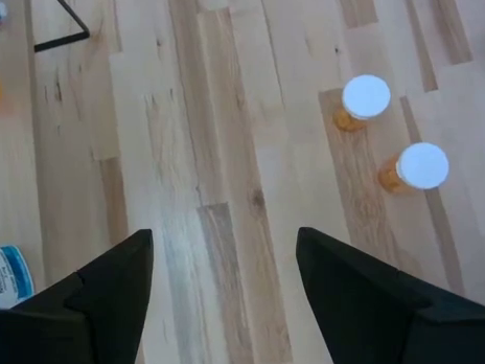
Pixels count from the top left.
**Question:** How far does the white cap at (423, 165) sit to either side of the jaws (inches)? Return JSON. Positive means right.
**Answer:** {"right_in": 8.3}

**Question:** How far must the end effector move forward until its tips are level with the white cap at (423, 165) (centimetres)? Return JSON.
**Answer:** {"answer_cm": 21.4}

